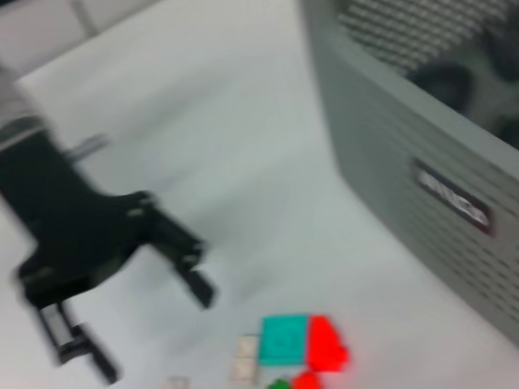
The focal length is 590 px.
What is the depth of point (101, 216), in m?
0.331
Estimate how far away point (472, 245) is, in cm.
31.0
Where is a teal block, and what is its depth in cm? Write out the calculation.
Position in the image: (284, 332)
Edge pixels: (282, 365), (284, 315)
Apparent size = sqrt((284 - 282)**2 + (365 - 315)**2) = 50 px
Actual size ~ 3.3 cm
Distance from the camera = focal length * actual size / apparent size = 590 * 3.3 / 50 = 38.9 cm
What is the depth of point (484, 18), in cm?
46.0
